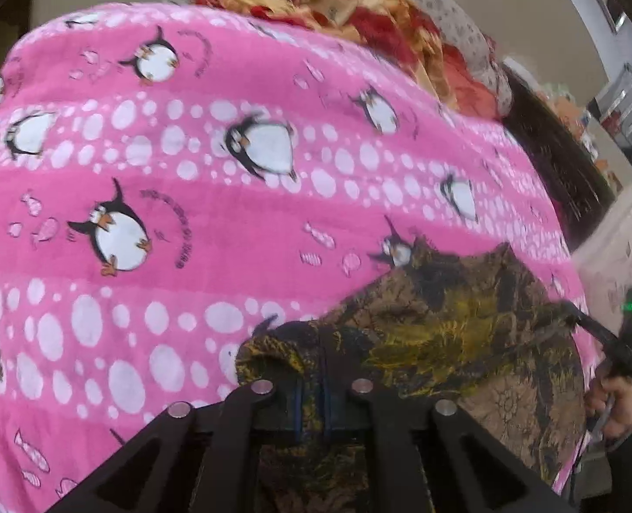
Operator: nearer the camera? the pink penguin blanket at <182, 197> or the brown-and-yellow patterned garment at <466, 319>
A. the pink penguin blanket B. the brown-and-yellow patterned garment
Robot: A
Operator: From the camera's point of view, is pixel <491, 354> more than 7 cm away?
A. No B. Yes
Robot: B
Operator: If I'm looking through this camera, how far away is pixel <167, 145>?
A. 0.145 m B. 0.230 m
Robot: A
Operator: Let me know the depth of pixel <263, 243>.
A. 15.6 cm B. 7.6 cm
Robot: A
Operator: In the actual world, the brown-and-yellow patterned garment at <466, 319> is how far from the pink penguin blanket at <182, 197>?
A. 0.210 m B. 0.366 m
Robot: A
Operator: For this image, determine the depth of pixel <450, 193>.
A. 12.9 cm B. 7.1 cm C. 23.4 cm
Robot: C
